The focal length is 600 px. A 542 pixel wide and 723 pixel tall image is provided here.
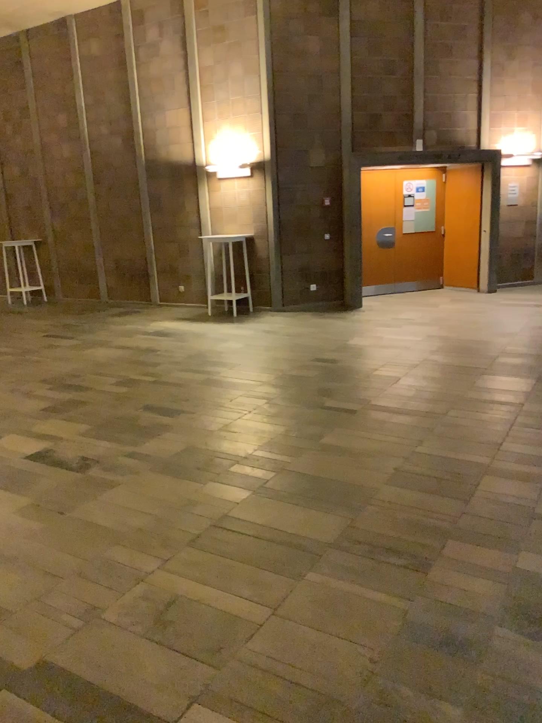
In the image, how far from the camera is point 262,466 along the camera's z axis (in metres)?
3.62

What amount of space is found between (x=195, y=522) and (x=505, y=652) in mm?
1517

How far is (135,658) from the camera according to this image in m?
2.09

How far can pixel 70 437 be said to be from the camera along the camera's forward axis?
4238 mm

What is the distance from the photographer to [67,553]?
2.76 meters

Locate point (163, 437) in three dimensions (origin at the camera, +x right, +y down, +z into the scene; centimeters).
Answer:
(-73, 58, 414)

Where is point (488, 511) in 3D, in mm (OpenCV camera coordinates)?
(1084, 782, 2973)

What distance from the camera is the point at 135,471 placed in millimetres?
3611

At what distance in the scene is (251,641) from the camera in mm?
2154

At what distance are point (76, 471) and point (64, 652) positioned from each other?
1618 mm

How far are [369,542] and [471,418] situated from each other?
1798 mm

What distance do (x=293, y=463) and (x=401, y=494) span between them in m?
0.72

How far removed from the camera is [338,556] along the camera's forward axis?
265 centimetres

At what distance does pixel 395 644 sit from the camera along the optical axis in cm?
210

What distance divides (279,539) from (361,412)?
1.83 m

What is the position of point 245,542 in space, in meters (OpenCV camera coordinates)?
(-0.11, 0.88, 2.79)

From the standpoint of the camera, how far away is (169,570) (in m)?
2.59

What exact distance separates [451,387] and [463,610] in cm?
282
